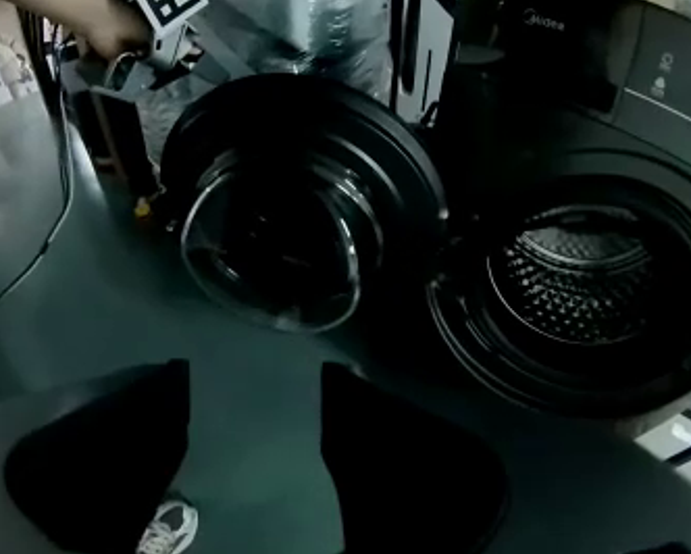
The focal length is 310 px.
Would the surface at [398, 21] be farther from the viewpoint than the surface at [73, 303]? Yep.
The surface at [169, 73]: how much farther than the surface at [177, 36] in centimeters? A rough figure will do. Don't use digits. Four centimetres.
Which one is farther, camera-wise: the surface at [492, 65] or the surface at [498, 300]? The surface at [498, 300].
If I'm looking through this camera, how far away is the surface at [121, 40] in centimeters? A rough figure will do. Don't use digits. Twenty centimetres.
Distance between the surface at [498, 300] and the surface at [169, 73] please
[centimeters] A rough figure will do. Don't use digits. Sixty-seven centimetres.
